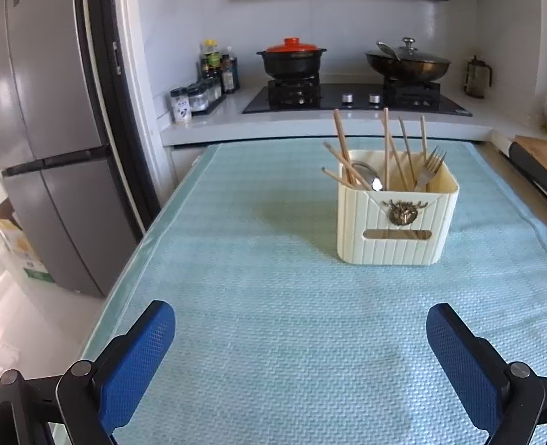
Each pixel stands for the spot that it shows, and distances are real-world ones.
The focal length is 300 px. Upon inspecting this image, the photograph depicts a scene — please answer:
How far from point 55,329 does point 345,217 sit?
1.618 metres

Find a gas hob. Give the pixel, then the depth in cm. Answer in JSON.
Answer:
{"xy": [350, 98], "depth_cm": 84.9}

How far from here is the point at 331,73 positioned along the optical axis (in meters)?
1.198

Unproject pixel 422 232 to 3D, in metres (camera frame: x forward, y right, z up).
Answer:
(0.360, 0.194, -0.014)

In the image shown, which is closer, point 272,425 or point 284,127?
point 272,425

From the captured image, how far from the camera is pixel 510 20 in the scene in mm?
658

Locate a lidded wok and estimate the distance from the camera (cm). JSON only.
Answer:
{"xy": [406, 64], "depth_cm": 78.8}

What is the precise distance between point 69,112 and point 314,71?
85.0 centimetres

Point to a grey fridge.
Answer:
(43, 115)

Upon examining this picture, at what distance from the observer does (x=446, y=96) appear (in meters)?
0.967

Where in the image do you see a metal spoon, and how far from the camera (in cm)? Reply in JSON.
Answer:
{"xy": [370, 179], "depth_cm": 42.7}

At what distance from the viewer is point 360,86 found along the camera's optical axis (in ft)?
3.635

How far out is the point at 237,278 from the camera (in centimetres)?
42.0

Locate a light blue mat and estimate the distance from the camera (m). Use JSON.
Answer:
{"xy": [302, 335], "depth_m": 0.333}

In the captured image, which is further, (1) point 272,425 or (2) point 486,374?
(1) point 272,425

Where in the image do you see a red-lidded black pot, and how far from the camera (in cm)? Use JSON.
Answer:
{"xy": [292, 59], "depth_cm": 88.8}

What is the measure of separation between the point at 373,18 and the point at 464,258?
3.674ft

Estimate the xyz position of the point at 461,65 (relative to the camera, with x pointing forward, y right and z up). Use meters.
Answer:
(1.038, 0.843, 0.721)

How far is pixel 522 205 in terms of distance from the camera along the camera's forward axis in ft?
1.545

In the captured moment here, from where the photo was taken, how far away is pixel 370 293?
0.368 meters

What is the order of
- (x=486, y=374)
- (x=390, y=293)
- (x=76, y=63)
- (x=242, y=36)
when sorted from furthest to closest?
(x=242, y=36)
(x=76, y=63)
(x=390, y=293)
(x=486, y=374)

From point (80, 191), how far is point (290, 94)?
83.8cm

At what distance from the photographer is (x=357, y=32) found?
1.063m
